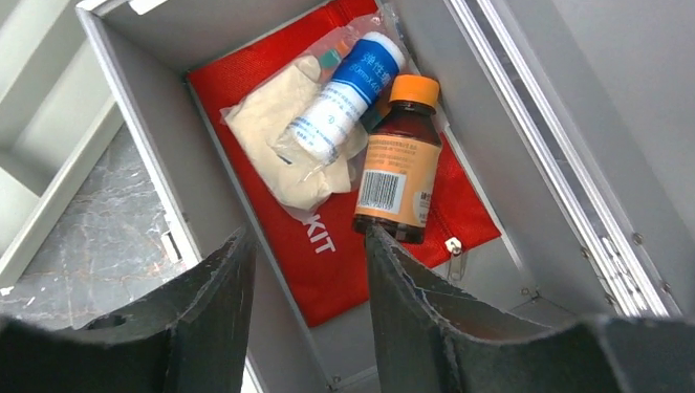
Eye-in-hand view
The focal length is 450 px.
<question>Could you estimate how far the spot at <44, 164> is from the camera? A rough figure will do.</question>
<answer>roughly 0.32 meters</answer>
<question>Can the camera see the orange cap right now? Yes or no?</question>
<answer>yes</answer>
<question>Does this frame include the open grey metal kit case? Yes or no?</question>
<answer>yes</answer>
<question>How much distance lies between the spot at <123, 109> and the spot at <321, 60>, point to point? A rough figure will do.</question>
<answer>roughly 0.13 meters</answer>
<question>Is a red kit pouch visible? Yes or no?</question>
<answer>yes</answer>
<question>Find the blue-white tube and give the pixel.</question>
<answer><346, 89></answer>
